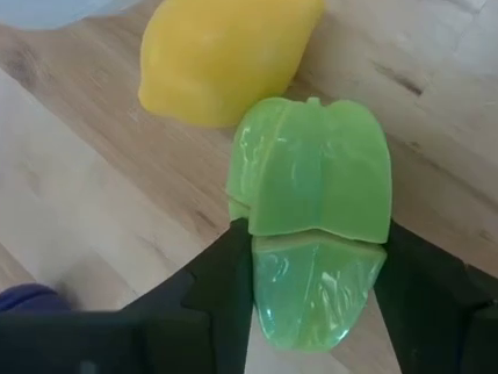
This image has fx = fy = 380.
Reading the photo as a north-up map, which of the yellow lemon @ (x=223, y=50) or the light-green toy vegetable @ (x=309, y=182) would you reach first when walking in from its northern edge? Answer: the yellow lemon
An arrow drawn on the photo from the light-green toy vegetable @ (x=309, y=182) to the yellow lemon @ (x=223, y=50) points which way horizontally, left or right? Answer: left
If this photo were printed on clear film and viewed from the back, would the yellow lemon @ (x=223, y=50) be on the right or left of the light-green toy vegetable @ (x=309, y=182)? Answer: right
